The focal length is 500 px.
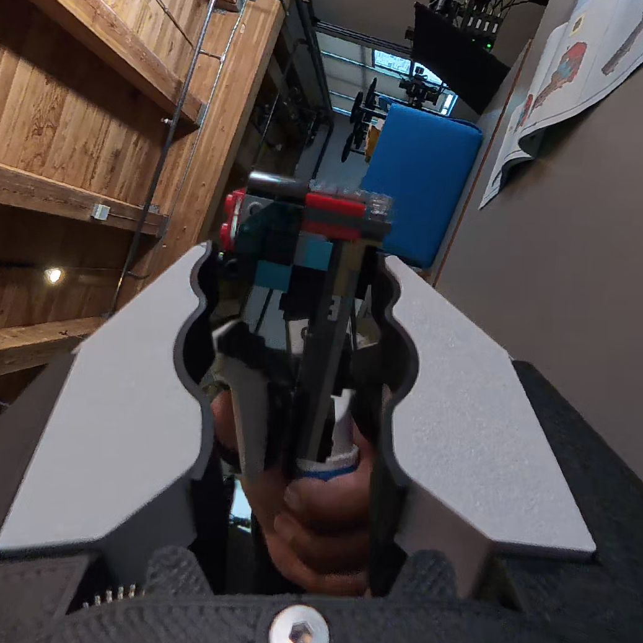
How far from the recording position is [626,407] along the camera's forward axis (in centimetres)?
16.9

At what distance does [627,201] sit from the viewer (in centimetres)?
22.4

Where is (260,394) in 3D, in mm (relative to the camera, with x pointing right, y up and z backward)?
(-23, -26, -182)

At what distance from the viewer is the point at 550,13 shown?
65.8 cm

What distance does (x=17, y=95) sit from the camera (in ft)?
10.02

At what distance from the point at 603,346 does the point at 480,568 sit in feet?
0.52

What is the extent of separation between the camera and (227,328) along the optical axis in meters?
0.18

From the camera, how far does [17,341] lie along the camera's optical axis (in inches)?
145.06

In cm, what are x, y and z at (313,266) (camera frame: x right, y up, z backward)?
(-0.3, 1.6, -13.9)

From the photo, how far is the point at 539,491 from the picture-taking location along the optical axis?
0.07 m

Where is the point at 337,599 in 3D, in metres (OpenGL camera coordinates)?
(0.001, -0.030, -0.056)

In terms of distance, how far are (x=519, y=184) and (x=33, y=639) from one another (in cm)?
47.8

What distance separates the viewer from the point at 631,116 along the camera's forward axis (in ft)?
0.83

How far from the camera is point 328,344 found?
149mm
